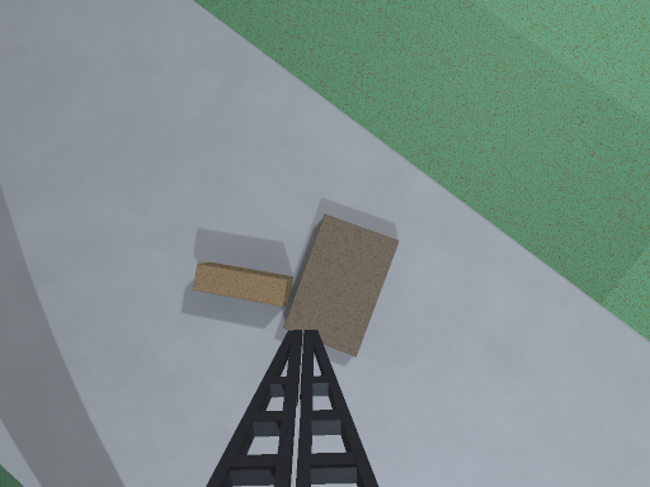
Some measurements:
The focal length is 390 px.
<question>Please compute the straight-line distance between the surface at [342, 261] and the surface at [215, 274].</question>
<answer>115 millimetres.</answer>
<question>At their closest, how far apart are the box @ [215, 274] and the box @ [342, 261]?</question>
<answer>5 millimetres.</answer>
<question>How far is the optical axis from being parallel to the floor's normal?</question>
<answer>6 deg.</answer>
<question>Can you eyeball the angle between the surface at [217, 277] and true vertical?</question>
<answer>90 deg.</answer>
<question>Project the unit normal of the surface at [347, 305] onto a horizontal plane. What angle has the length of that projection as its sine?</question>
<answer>0 deg.</answer>
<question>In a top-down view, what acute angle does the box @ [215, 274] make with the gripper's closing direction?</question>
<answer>11 deg.</answer>
